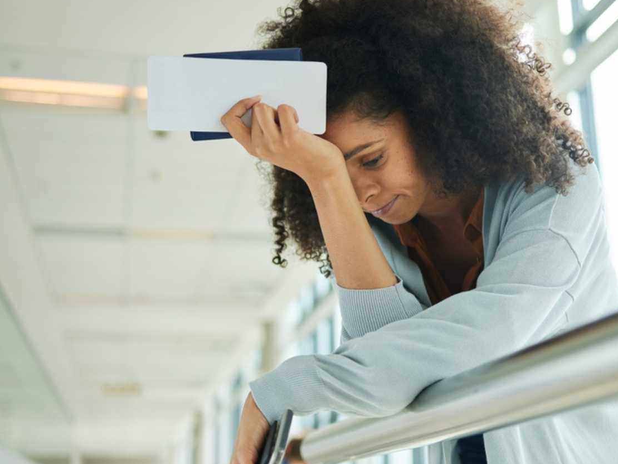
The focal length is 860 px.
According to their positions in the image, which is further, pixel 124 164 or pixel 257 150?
pixel 124 164

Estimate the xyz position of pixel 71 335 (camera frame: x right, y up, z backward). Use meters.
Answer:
(-3.22, -1.40, -11.90)

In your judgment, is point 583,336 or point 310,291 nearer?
point 583,336

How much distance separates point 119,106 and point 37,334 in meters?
6.74

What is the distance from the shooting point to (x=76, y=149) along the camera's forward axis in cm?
650

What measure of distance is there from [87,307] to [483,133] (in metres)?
9.77

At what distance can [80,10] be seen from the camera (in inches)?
191

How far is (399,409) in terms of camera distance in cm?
78

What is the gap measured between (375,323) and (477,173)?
0.30 meters

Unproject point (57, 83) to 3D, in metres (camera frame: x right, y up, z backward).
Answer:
(-1.62, 0.96, -5.68)

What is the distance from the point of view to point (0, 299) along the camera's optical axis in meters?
8.64

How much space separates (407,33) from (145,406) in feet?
56.6

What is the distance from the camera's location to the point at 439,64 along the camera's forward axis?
1384mm

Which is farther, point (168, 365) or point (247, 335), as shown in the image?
point (168, 365)

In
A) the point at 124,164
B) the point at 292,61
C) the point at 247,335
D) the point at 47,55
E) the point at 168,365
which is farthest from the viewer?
the point at 168,365

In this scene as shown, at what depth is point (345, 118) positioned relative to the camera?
4.36ft

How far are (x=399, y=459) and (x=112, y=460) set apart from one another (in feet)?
70.9

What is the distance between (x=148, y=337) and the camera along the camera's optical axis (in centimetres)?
1195

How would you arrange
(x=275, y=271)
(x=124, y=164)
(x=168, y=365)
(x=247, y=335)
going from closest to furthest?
(x=124, y=164) < (x=275, y=271) < (x=247, y=335) < (x=168, y=365)

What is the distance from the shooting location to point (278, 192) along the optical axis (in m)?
1.67

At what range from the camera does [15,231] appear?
320 inches

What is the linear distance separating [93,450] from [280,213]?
25497 mm

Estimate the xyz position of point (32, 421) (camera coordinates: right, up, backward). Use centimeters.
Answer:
(-308, -212, -983)
